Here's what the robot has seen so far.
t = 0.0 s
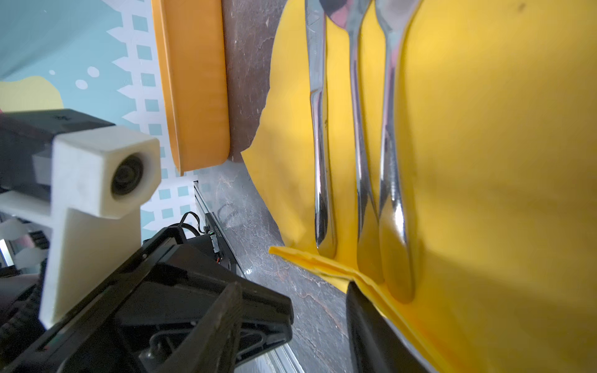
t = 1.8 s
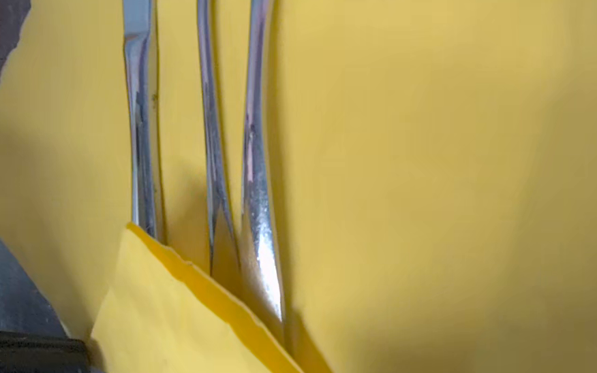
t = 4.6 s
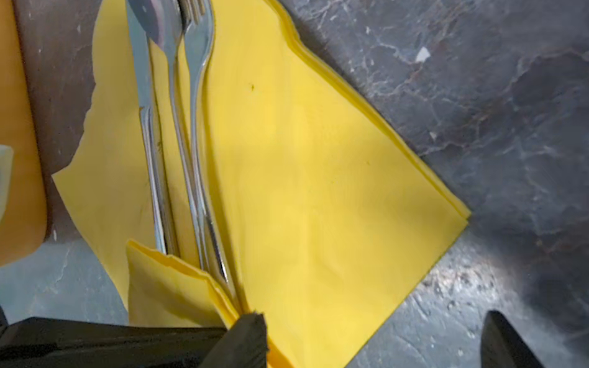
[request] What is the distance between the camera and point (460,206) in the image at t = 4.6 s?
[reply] about 108 mm
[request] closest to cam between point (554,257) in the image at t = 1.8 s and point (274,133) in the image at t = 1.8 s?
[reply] point (554,257) in the image at t = 1.8 s
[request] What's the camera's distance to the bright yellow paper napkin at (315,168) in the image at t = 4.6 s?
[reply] about 142 mm
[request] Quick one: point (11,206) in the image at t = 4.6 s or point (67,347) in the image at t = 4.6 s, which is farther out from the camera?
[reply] point (11,206) in the image at t = 4.6 s
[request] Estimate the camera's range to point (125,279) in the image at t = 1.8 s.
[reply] about 144 mm
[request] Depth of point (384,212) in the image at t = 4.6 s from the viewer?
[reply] about 127 mm
